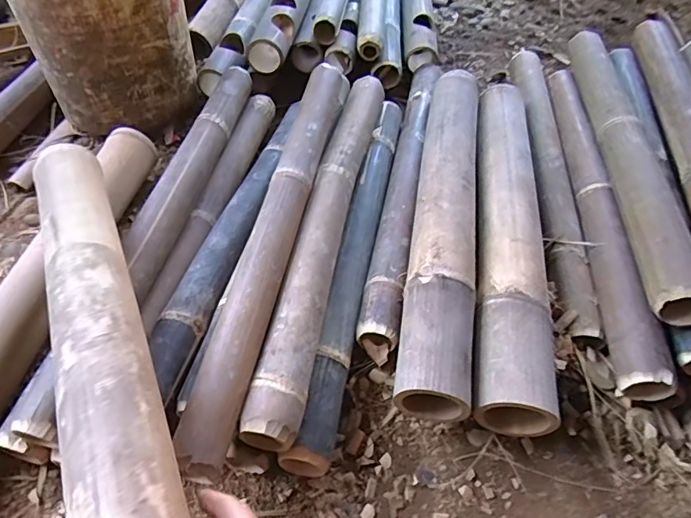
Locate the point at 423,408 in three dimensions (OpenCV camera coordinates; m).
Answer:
(0.086, 0.167, 0.541)

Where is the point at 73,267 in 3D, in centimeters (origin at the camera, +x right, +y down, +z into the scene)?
(-26.9, 0.8, 45.7)

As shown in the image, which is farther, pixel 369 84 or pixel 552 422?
pixel 369 84

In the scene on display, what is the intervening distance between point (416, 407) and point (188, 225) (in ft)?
1.321

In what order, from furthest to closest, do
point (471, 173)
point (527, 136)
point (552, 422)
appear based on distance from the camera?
point (527, 136) → point (471, 173) → point (552, 422)

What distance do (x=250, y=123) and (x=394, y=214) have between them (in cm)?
31.7

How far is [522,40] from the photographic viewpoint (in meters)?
1.145

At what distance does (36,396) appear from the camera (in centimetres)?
46.8

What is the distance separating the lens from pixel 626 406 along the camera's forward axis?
1.943 ft

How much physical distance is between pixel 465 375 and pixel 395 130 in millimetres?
496

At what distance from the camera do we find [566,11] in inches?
48.07

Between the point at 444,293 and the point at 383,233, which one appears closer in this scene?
the point at 444,293

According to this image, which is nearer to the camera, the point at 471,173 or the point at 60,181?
the point at 60,181

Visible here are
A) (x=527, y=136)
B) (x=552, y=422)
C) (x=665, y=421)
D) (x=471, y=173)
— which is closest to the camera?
(x=552, y=422)

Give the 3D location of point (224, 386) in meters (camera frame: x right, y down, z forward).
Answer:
(-0.122, 0.129, 0.477)

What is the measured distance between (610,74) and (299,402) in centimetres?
77.4

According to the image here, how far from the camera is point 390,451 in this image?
581 millimetres

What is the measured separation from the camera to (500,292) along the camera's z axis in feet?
1.944

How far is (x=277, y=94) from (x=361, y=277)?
48.2 centimetres

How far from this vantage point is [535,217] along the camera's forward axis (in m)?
0.681

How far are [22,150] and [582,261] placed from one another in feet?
3.052

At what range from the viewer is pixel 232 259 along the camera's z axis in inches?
25.33

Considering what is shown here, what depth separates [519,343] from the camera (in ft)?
1.758
